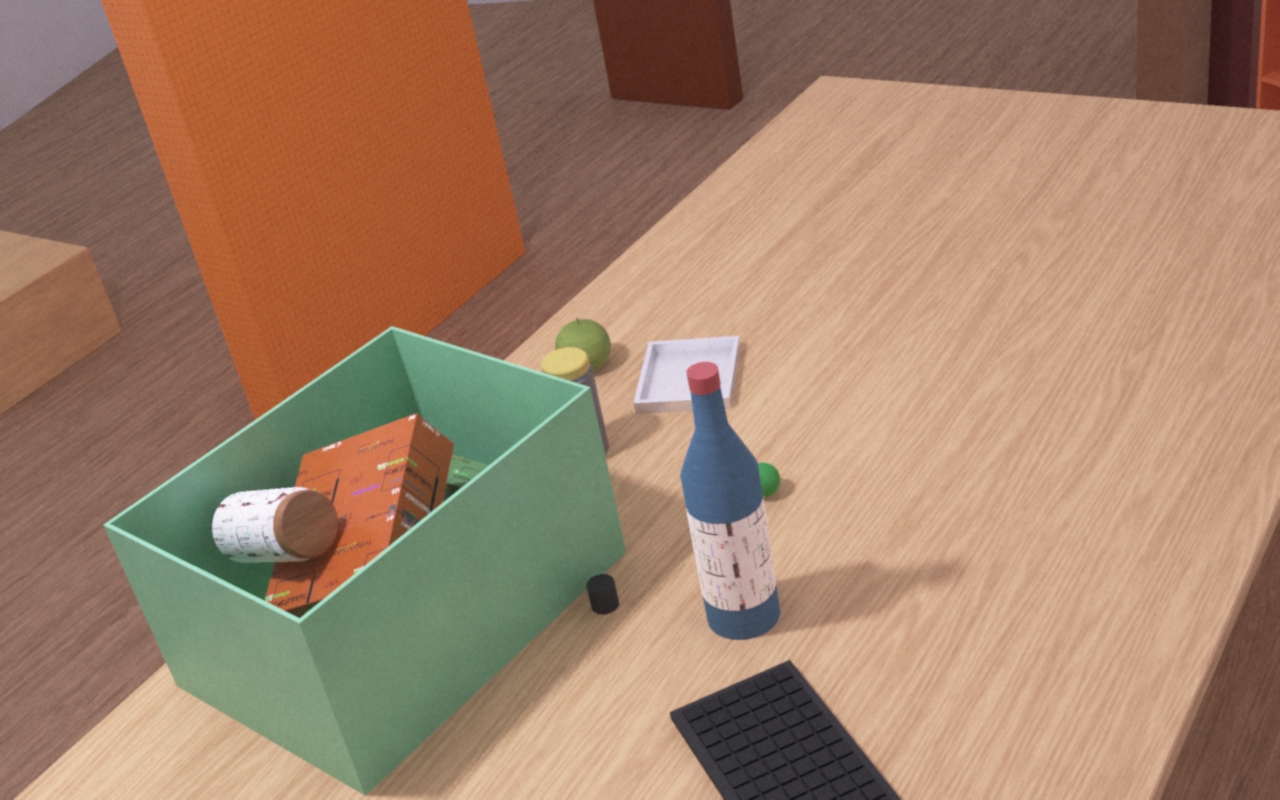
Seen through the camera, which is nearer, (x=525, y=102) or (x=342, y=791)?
(x=342, y=791)

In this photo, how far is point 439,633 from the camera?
1.478 m

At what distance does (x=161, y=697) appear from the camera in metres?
1.616

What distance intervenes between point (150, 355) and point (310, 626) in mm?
2434

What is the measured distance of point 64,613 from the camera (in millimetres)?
2820

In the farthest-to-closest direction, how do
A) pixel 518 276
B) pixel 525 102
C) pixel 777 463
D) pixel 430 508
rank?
pixel 525 102 > pixel 518 276 > pixel 777 463 > pixel 430 508

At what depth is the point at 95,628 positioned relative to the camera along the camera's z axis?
108.95 inches

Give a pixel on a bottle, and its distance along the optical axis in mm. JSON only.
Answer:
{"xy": [727, 517], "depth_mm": 1457}

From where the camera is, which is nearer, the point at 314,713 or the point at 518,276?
the point at 314,713

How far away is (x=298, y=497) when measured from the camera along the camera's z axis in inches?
58.96

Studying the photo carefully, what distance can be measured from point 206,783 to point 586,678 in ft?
1.261

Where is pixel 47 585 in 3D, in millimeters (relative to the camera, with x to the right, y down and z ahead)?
(-1122, 351, 2902)

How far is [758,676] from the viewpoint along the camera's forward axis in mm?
1477

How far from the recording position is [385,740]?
145.4 cm

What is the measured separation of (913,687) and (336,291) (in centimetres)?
201.5

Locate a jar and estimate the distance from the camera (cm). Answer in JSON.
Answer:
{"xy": [275, 525], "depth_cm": 148.7}

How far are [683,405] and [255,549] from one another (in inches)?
23.27

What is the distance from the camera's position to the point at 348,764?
1435 mm

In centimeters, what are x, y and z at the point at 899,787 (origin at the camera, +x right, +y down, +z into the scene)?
(22.9, 34.2, 135.3)
